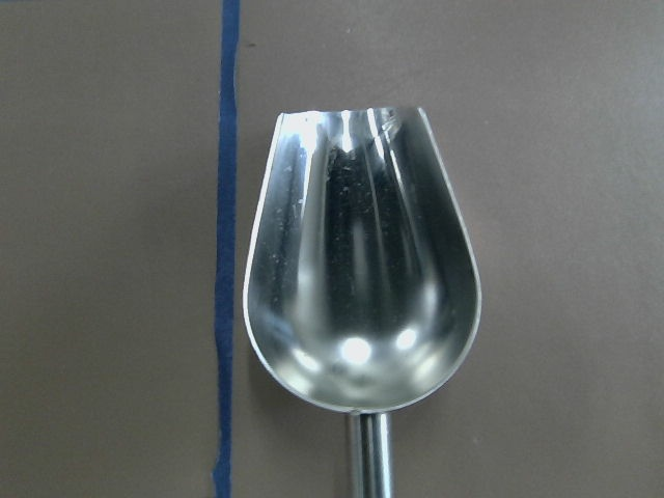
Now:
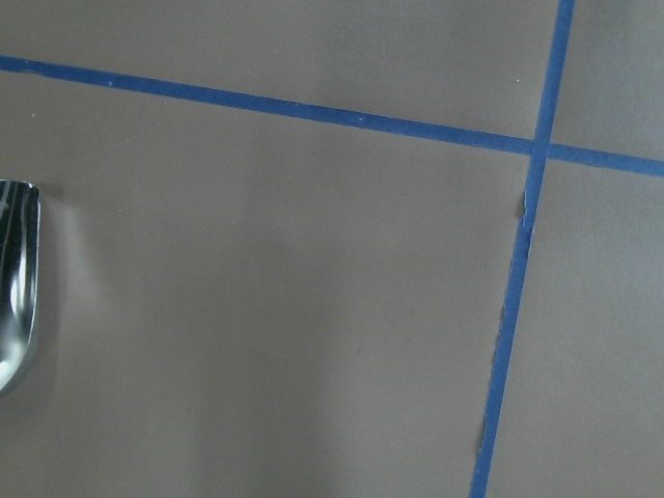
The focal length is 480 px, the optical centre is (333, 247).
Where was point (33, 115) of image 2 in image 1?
[347, 34]
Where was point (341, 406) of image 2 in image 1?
out of view
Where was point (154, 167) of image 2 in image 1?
[513, 66]
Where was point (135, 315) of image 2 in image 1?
[536, 252]
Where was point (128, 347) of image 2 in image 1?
[536, 295]
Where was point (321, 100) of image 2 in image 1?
out of view
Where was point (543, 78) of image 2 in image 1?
out of view
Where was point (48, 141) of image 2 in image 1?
[372, 61]
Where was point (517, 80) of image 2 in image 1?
out of view
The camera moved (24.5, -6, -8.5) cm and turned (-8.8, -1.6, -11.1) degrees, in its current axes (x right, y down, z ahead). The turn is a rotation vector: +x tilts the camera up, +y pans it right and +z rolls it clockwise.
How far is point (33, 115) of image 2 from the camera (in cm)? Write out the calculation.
Match in image 1: (347, 34)
Lens distortion: small
With the camera's turn undone = (347, 34) rotated by (8.8, 1.6, 11.1) degrees = (414, -53)
Shift in x = 414 − 33 = 381 px
Pixels from centre = 414 − 333 = 81 px
Depth = (focal length × move right − pixels from centre × move ahead) ÷ shift = (480 × 24.5 − 81 × (-8.5)) ÷ 381 = (11760 − (-688.5)) ÷ 381 = 12448.5 ÷ 381 = 32.7 cm
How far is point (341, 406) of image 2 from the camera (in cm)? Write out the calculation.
Match in image 1: out of view, so can't triangulate
Depth ≈ 32.1 cm
